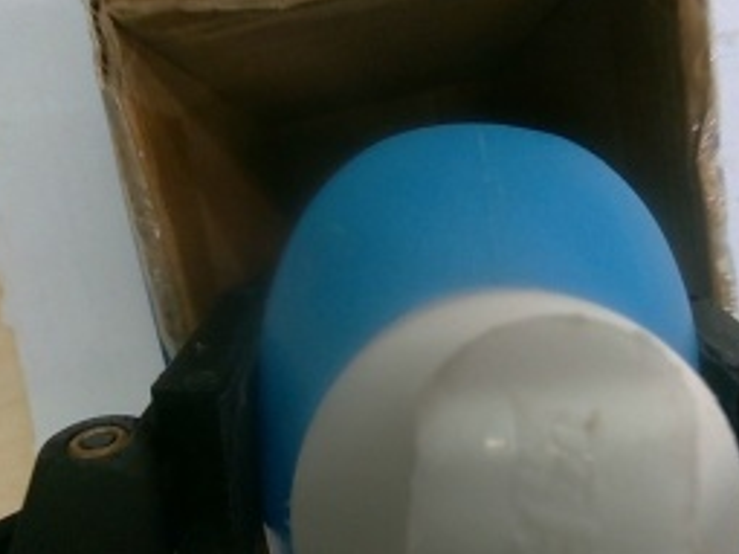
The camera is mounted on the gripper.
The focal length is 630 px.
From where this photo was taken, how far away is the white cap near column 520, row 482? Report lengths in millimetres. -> 54
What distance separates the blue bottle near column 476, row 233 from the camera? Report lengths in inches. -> 3
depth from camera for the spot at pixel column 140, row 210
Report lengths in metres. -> 0.10
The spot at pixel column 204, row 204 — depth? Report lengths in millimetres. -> 131
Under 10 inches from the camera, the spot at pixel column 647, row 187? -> Yep
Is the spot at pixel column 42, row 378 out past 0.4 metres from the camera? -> Nope
